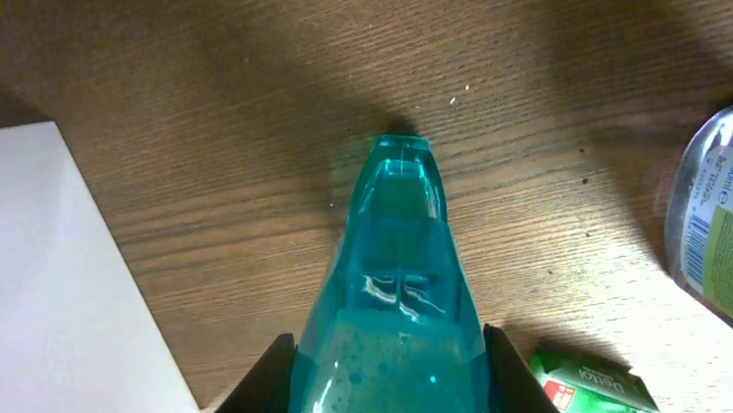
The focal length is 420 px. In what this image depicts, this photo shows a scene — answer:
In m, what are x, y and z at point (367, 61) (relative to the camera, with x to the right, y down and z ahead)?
(0.001, -0.062, 0.179)

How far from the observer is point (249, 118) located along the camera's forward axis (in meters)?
0.195

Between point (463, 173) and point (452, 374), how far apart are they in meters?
0.134

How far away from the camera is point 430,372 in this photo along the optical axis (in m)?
0.064

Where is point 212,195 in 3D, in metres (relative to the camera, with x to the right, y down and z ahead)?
(-0.078, -0.006, 0.211)

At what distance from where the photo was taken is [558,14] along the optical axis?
16.3 centimetres

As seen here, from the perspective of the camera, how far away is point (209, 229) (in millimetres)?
218

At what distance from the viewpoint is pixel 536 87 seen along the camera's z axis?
0.173 m

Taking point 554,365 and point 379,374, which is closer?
point 379,374

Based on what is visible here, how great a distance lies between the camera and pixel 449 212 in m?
0.196

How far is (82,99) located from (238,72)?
3.29 inches

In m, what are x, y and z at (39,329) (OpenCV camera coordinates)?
(-0.142, 0.053, 0.180)

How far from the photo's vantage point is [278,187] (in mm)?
204

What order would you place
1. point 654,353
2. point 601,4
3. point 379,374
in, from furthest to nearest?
1. point 654,353
2. point 601,4
3. point 379,374

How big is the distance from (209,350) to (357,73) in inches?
7.03

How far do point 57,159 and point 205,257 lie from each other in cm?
8.6

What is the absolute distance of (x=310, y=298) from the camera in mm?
223

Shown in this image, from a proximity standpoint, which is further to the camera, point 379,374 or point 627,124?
point 627,124

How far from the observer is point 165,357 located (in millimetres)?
250

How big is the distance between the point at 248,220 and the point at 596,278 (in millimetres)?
170

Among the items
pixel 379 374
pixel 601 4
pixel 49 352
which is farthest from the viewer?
pixel 49 352

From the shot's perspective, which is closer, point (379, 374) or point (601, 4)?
point (379, 374)

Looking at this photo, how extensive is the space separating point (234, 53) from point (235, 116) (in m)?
0.028
